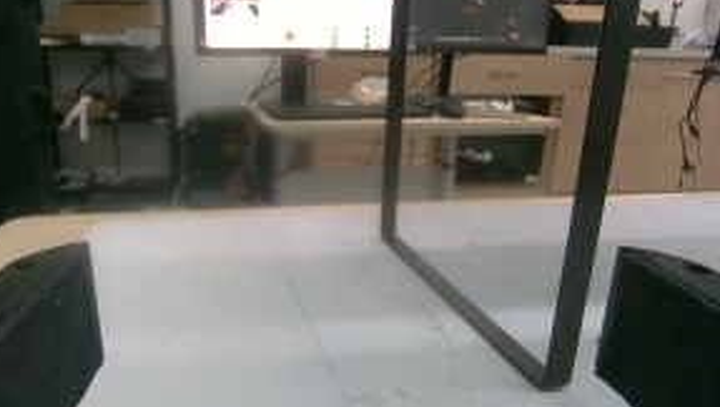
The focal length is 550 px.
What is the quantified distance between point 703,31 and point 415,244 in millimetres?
3513

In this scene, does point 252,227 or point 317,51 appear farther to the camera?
point 317,51

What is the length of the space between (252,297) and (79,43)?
2784mm

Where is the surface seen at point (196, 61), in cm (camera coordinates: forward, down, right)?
(293.0, -77.5, -89.7)

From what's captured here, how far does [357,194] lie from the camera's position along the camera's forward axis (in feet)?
5.666

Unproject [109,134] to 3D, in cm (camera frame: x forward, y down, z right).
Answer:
(292.8, -38.9, -141.0)

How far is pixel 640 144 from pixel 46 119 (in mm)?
2873

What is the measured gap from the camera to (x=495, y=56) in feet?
8.910

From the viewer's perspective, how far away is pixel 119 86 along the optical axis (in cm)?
294.0

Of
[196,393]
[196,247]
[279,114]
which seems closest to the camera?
[196,393]

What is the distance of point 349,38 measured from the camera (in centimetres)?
156.7

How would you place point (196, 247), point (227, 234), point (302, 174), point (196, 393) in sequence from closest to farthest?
point (196, 393) → point (196, 247) → point (227, 234) → point (302, 174)

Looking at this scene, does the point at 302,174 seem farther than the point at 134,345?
Yes

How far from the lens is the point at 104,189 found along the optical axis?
8.949 feet

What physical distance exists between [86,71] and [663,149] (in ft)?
10.224

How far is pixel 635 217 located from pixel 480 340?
0.923ft

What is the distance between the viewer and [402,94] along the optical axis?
380 mm

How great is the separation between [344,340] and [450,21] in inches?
62.72

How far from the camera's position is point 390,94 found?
0.380 m

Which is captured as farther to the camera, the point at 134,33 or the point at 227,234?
the point at 134,33

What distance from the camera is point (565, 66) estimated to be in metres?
2.812

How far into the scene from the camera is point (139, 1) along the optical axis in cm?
263.6

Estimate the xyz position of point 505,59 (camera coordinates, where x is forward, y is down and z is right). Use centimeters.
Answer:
(272.9, -68.3, 67.7)
